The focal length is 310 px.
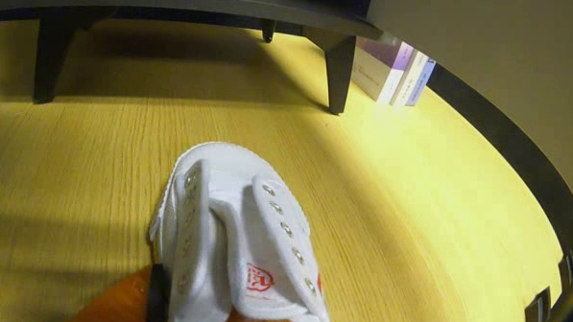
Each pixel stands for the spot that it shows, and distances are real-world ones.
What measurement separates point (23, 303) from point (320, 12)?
331 millimetres

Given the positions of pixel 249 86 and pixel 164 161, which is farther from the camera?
pixel 249 86

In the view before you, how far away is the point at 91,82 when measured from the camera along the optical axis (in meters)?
0.271

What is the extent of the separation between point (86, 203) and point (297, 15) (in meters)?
0.236

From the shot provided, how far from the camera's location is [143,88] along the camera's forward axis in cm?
29.2

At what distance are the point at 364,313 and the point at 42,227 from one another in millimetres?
215

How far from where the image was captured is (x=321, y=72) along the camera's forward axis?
47.5 cm

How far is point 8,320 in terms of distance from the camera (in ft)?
0.307

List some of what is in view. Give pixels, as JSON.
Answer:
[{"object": "white canvas shoe", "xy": [242, 233]}]

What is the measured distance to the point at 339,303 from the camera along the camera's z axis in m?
0.183

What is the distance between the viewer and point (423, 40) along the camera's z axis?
23.8cm

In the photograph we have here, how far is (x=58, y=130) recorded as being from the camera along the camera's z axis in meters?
0.206

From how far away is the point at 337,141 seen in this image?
329 millimetres

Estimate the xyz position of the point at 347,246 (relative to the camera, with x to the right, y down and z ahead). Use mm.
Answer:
(49, 71, 223)

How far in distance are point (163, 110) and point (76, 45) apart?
21.2 cm

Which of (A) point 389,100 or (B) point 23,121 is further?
(A) point 389,100

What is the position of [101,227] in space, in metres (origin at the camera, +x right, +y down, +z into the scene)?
(-0.108, 0.049, 0.163)

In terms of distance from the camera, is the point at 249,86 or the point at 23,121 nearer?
the point at 23,121
